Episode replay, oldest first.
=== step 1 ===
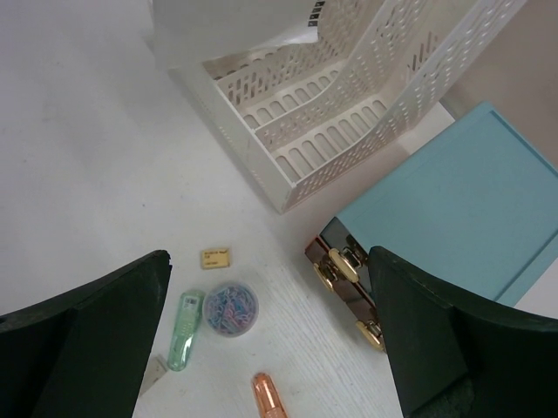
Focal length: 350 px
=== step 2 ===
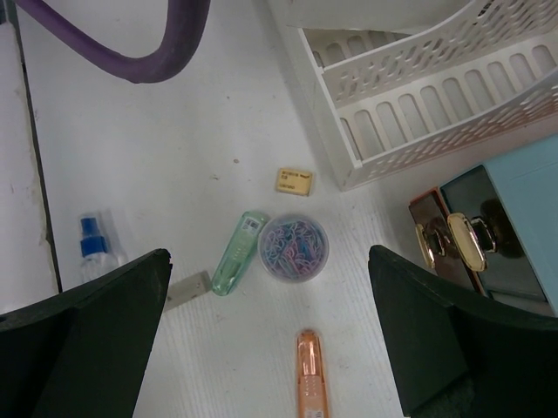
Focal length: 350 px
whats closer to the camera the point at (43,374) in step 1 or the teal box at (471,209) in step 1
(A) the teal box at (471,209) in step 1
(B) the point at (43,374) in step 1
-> (B)
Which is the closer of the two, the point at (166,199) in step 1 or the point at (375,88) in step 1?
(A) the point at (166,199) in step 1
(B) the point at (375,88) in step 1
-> (A)
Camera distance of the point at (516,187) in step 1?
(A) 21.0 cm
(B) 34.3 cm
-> (B)
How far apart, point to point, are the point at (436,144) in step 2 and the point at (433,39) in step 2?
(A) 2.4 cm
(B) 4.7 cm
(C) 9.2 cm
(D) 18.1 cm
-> (C)
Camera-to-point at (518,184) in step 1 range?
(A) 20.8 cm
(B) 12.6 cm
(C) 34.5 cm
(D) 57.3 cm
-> (C)
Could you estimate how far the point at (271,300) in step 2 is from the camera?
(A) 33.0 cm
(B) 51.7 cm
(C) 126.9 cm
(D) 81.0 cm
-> (A)
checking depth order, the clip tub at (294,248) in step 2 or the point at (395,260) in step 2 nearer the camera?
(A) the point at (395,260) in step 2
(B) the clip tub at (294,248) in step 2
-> (A)
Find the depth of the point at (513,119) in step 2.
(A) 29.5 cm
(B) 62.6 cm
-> (A)
